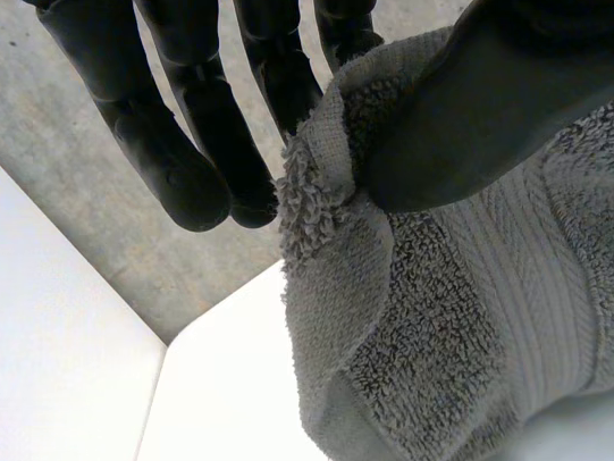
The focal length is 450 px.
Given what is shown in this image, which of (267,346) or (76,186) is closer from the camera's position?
(267,346)

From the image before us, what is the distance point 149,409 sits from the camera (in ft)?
1.900

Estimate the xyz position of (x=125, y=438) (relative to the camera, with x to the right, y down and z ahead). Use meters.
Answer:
(-0.203, 0.233, 0.503)

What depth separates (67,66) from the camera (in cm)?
62.8

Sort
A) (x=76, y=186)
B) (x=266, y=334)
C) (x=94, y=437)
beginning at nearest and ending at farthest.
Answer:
(x=94, y=437), (x=266, y=334), (x=76, y=186)

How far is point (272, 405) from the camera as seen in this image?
1.425ft

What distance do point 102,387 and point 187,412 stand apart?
10.6 cm

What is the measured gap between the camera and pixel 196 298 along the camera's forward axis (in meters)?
0.741

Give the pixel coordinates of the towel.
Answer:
(448, 327)

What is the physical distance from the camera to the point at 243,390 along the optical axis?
489mm

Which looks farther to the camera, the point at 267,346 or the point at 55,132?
the point at 55,132

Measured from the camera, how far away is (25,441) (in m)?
0.392

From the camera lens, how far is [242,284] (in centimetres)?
74.5

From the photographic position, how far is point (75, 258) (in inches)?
25.94

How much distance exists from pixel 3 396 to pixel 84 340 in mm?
154

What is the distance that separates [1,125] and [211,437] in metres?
0.517

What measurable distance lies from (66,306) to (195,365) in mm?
179

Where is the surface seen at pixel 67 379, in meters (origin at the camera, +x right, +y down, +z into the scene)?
(-0.256, 0.160, 0.485)
